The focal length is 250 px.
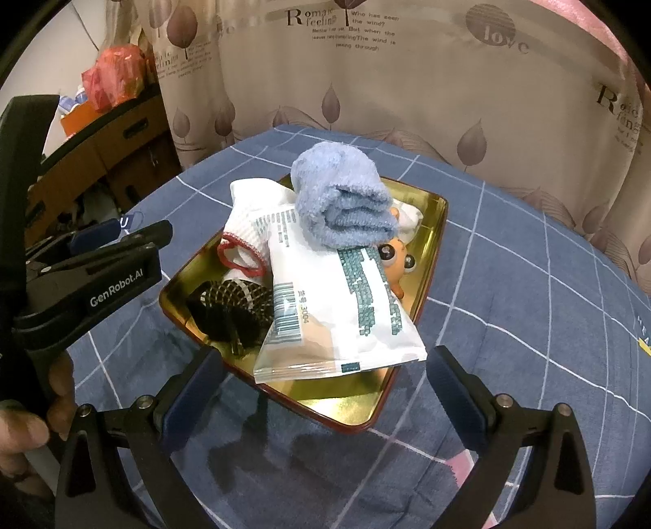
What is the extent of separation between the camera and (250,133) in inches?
21.50

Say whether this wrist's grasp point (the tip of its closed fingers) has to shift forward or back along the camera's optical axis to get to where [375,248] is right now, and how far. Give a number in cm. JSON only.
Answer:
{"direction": "forward", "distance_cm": 2.3}

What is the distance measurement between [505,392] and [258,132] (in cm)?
69.1

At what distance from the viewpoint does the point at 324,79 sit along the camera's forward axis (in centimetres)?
38.1

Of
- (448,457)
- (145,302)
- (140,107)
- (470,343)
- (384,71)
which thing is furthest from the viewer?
(140,107)

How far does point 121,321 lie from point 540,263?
505 millimetres

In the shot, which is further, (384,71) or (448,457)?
(384,71)

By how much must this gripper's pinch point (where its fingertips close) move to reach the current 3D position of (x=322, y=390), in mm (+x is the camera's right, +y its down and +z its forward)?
(-2, 45, 37)

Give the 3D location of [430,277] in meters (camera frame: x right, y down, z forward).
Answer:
(0.077, 0.001, 0.169)

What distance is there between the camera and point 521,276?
0.735ft

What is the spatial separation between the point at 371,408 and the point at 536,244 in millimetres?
313

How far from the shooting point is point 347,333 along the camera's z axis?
0.13 metres

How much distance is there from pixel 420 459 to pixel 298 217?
0.610 feet

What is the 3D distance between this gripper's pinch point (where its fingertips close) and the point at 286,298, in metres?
0.03

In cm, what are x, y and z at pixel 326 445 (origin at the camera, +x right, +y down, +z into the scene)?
(0.1, 11.3, 14.0)

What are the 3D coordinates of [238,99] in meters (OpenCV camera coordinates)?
(-0.205, -0.420, 0.462)

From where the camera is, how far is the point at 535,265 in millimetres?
233

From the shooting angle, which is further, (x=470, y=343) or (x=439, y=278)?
(x=439, y=278)

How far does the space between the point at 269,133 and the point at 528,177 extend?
512 millimetres

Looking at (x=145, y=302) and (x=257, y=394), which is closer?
(x=257, y=394)

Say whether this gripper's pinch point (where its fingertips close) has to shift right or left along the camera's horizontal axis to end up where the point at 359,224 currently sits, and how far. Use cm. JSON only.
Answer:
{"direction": "right", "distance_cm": 1.9}

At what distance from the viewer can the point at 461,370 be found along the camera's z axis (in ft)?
0.26

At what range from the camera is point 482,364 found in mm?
168

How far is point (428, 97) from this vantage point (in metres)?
0.31

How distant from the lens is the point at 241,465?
0.427 ft

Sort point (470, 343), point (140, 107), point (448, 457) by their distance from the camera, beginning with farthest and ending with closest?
point (140, 107) > point (470, 343) > point (448, 457)

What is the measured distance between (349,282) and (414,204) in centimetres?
16.9
